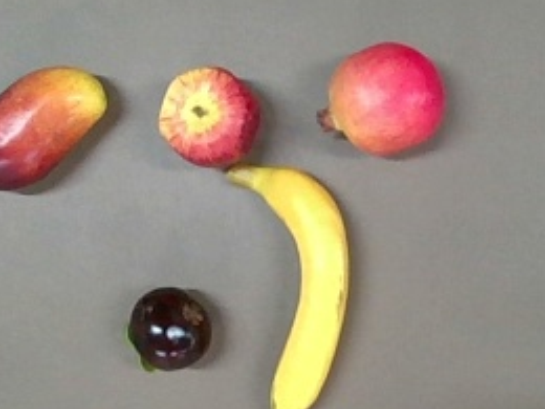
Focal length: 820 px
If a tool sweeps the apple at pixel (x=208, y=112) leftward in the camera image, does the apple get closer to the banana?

no

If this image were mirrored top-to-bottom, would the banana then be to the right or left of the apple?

right

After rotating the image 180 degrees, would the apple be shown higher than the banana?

no

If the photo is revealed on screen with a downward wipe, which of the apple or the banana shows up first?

the apple

